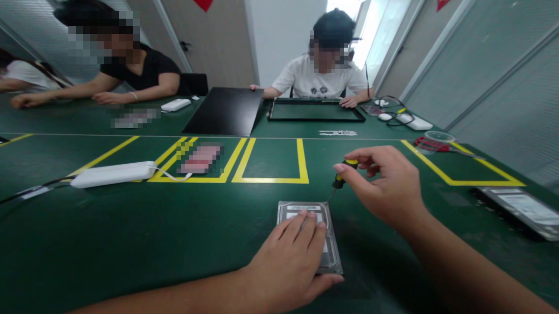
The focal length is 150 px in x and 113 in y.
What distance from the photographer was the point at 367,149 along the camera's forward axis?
0.594 ft

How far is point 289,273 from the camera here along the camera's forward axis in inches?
6.92

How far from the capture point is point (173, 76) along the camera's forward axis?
1082mm

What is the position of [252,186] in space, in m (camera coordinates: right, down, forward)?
(-0.066, 0.100, 0.385)

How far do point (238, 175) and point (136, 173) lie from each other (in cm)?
24.4

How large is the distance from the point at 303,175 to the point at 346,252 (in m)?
0.231

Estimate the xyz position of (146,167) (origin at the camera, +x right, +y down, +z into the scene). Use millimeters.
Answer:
(-338, 39, 415)

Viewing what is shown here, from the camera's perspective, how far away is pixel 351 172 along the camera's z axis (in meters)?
0.188

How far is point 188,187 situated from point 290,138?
14.87 inches

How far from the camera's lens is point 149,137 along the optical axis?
63.1 cm

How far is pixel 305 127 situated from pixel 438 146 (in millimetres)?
467

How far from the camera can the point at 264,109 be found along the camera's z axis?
91.6 cm

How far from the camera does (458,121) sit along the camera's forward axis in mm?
1756

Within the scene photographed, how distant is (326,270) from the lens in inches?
7.94

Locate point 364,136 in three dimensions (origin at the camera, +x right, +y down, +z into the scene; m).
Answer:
(0.330, -0.106, 0.589)

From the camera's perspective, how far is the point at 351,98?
0.833 m
